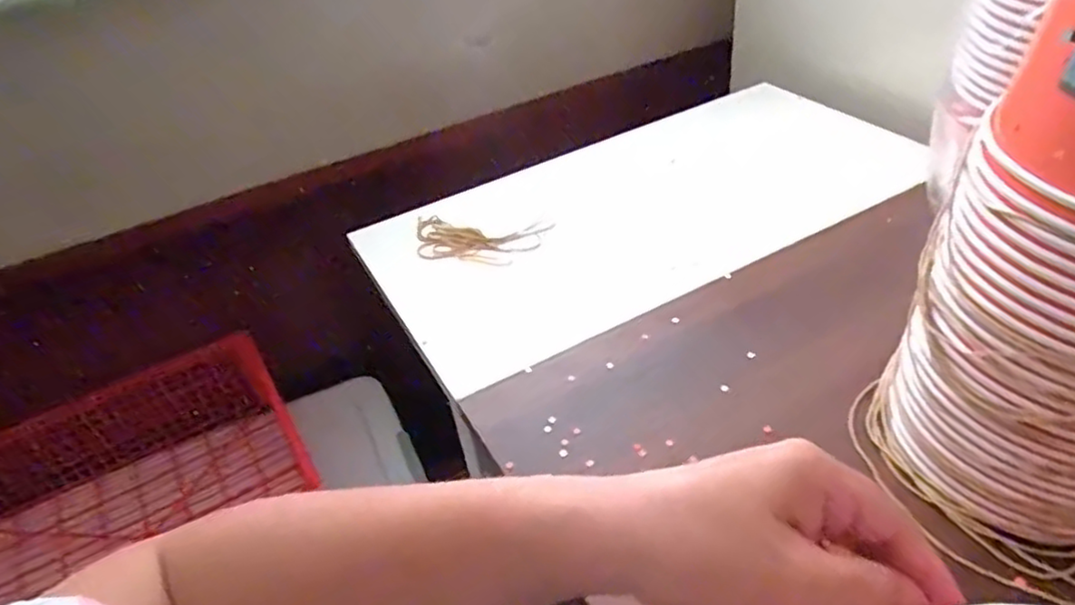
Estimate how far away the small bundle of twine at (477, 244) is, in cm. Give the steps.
Edge pixels: (416, 238), (541, 244)
Physical size ≈ 12.3 cm
Size in the image = √((541 − 416)² + (244 − 238)²) = 125 px
Focal length ≈ 680 px
Depth = focal length × physical size / size in the image = 680 × 12.3 / 125 = 66.9 cm
